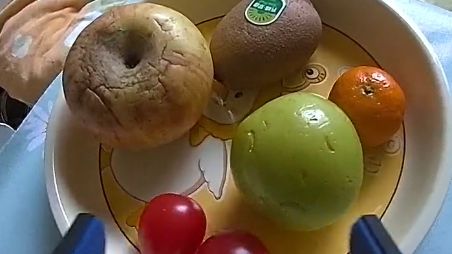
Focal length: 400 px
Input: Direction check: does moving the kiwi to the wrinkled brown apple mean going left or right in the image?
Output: left
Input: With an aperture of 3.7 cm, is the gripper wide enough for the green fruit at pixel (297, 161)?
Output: no
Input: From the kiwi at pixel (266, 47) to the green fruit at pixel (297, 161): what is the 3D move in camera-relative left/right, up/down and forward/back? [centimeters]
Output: right by 0.6, down by 5.0 and back by 5.0
